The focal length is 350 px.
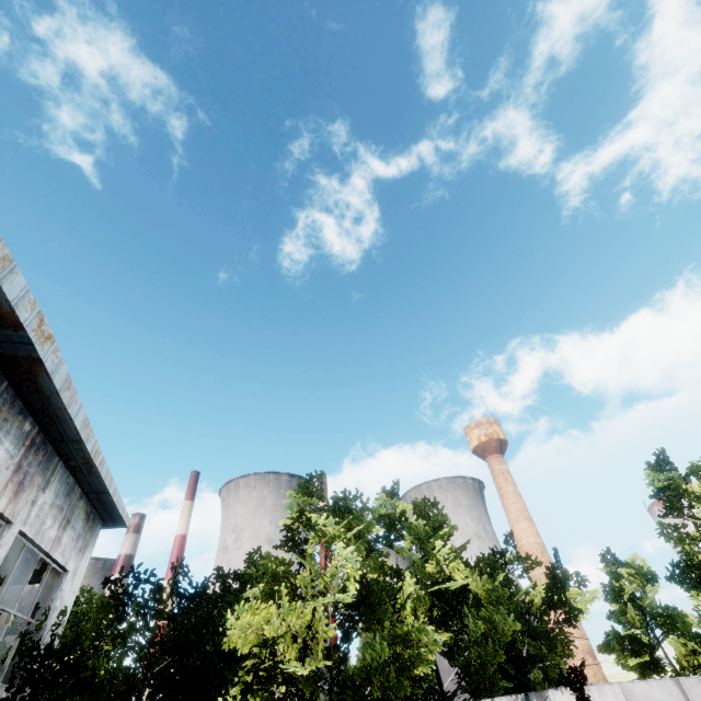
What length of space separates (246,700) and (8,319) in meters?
10.1

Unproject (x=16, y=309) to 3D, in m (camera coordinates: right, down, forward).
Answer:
(-6.24, -0.77, 6.56)

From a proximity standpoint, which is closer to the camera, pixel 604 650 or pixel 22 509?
pixel 22 509

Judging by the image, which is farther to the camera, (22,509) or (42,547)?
(42,547)

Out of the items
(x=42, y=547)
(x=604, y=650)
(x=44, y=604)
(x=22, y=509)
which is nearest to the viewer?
(x=22, y=509)

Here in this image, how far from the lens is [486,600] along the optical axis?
14.6m

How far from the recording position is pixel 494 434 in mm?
69812

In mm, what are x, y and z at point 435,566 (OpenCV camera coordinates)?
(3357, 8554, 13859)

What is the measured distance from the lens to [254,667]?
8.43 metres

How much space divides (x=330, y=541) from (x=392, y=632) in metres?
2.94

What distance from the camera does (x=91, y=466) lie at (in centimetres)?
1041

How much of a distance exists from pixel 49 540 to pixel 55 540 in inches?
12.6

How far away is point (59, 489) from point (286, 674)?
801cm

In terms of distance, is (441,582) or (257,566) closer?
(441,582)

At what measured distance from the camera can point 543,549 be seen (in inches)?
2243

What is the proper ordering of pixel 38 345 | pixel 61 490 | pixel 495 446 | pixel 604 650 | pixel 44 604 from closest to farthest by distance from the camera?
1. pixel 38 345
2. pixel 61 490
3. pixel 44 604
4. pixel 604 650
5. pixel 495 446

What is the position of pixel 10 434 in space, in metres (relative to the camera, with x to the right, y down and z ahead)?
(-7.53, 1.85, 7.76)

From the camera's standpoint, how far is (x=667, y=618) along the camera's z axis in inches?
696

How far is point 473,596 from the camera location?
19031 mm

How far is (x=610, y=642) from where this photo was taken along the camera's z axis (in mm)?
18219

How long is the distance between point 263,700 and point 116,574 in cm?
7586

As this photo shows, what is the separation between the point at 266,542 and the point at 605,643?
6822 centimetres

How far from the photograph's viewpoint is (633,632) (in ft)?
59.0
